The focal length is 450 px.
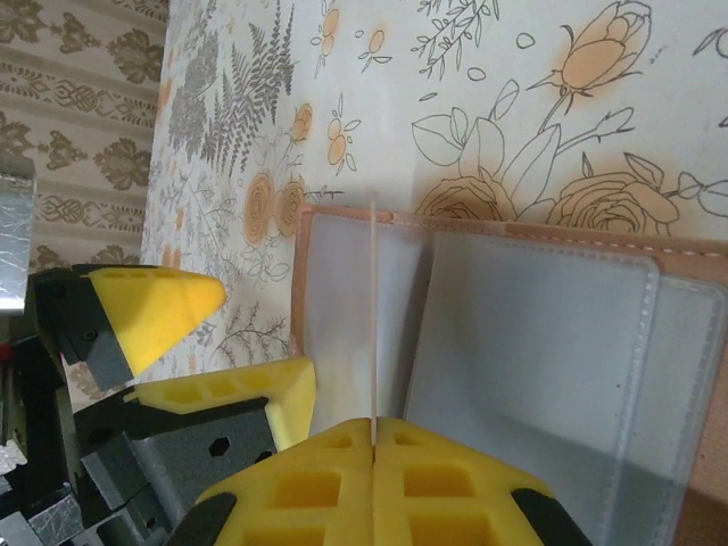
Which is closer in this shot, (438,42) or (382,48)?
(438,42)

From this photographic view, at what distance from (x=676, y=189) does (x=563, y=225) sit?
0.022 meters

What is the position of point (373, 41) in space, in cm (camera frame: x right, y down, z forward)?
(0.2, -8.6, 16.5)

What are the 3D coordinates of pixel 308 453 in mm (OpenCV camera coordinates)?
(-10, 31, 76)

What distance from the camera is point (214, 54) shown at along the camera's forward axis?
34.2 cm

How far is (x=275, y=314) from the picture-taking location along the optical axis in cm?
21.3

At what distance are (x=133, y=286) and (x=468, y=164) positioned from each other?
0.565 ft

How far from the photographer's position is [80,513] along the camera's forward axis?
0.125 m

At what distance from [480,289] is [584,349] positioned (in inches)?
1.01

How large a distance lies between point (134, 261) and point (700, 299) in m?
0.647

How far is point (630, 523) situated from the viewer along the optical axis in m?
0.081

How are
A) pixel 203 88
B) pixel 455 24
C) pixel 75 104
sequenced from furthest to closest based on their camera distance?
pixel 75 104, pixel 203 88, pixel 455 24

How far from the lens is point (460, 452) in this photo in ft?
0.246

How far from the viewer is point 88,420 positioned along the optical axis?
0.117 meters

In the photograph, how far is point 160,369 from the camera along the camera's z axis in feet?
1.306

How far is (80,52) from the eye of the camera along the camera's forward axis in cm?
54.3

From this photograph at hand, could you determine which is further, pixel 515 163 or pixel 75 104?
pixel 75 104
